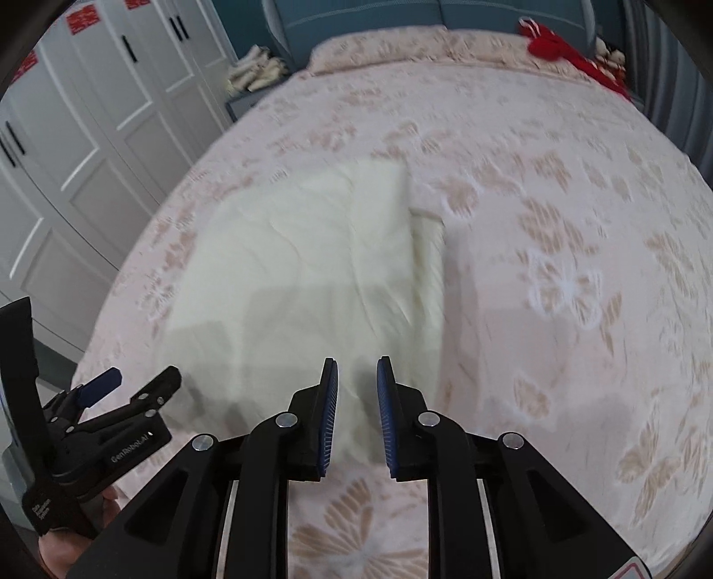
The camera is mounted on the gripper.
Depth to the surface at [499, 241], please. 30.4 cm or so.
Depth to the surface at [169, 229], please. 50.5 cm or so.
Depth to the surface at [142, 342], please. 35.2 cm or so.
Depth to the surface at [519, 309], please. 25.6 cm or so.
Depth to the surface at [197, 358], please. 18.8 cm or so.
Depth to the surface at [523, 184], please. 34.7 cm or so.
